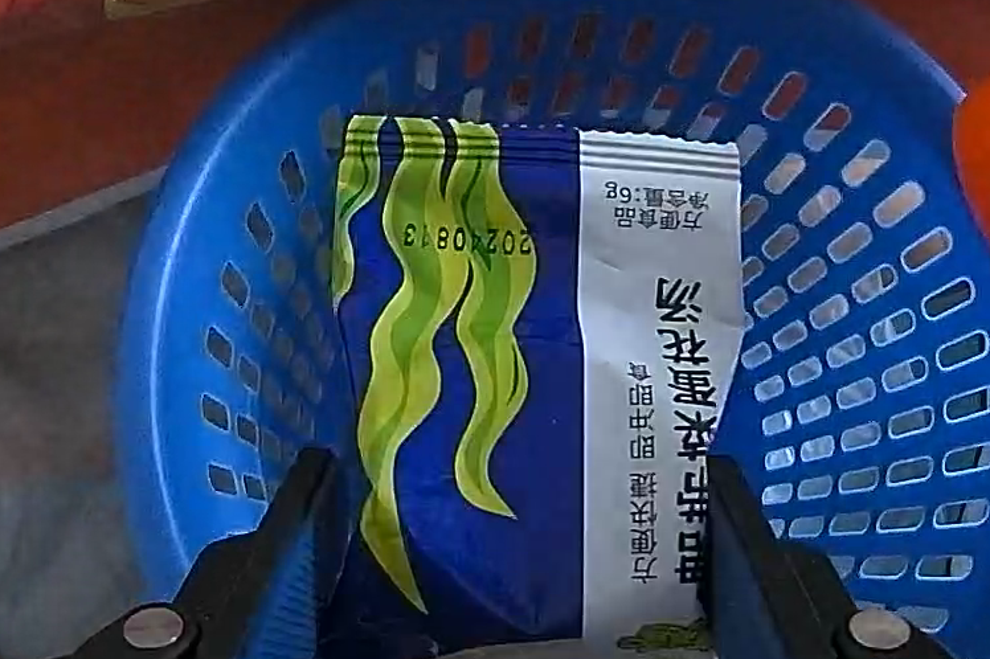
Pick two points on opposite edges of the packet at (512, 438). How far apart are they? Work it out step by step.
Physical span ≈ 4.7 cm
Edge pixels: (356, 430), (708, 450)
Span in the image = √((708 - 356)² + (450 - 430)²) = 353 px
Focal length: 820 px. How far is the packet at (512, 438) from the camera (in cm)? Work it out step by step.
Depth = focal length · physical span / span in the image = 820 · 4.7 / 353 = 10.9 cm
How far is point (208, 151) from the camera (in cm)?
17.6
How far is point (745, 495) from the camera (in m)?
0.10
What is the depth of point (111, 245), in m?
0.42
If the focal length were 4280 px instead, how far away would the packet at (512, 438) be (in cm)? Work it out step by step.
Depth = focal length · physical span / span in the image = 4280 · 4.7 / 353 = 57.0 cm
